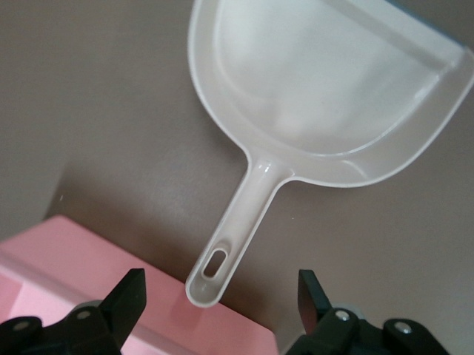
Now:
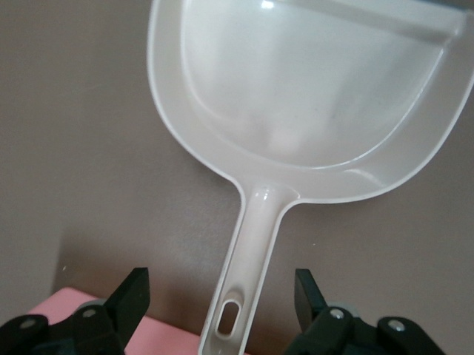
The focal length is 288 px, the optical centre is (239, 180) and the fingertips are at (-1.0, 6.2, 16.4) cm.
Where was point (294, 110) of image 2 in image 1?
[304, 99]
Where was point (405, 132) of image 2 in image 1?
[392, 137]
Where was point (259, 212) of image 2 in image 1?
[259, 181]
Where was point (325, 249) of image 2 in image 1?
[302, 224]
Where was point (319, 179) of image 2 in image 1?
[314, 163]
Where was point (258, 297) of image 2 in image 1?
[244, 250]
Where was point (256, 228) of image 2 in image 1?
[253, 194]
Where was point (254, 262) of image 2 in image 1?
[245, 222]
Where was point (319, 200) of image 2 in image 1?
[311, 181]
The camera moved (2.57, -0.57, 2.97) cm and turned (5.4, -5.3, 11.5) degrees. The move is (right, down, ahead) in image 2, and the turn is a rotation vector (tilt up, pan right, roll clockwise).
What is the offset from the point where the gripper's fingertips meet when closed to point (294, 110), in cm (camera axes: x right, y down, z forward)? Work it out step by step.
Same point in image 1: (304, 99)
Lens distortion: small
Corrected for the turn = (304, 99) rotated by (-5.4, 5.3, -11.5) degrees = (316, 112)
Disparity in x = 316 - 294 = 22 px
Pixels from centre = 316 - 239 = 77 px
Depth = (focal length * move right - pixels from centre * move ahead) / disparity = (288 * 2.57 - 77 * 2.97) / 22 = (740.16 - 228.69) / 22 = 511.47 / 22 = 23.2 cm
Right of the camera = (x - centre x) * depth / focal length = (294 - 239) * 23.2 / 288 = 4.4 cm
Down from the camera = (y - centre y) * depth / focal length = (110 - 180) * 23.2 / 288 = -5.6 cm
Offset = (right, down, depth) - fingertips = (4.4, -5.6, 23.2) - (-1.0, 6.2, 16.4) = (5.4, -11.8, 6.8) cm
Between the fingers? no
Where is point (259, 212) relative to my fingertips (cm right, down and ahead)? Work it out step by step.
Same point in image 1: (259, 181)
Lens distortion: small
Corrected for the turn = (259, 181) rotated by (-5.4, 5.3, -11.5) degrees = (289, 201)
Disparity in x = 289 - 259 = 30 px
Pixels from centre = 289 - 239 = 50 px
Depth = (focal length * move right - pixels from centre * move ahead) / disparity = (288 * 2.57 - 50 * 2.97) / 30 = (740.16 - 148.5) / 30 = 591.66 / 30 = 19.7 cm
Right of the camera = (x - centre x) * depth / focal length = (259 - 239) * 19.7 / 288 = 1.4 cm
Down from the camera = (y - centre y) * depth / focal length = (212 - 180) * 19.7 / 288 = 2.2 cm
Offset = (right, down, depth) - fingertips = (1.4, 2.2, 19.7) - (-1.0, 6.2, 16.4) = (2.4, -4.0, 3.3) cm
Between the fingers? no
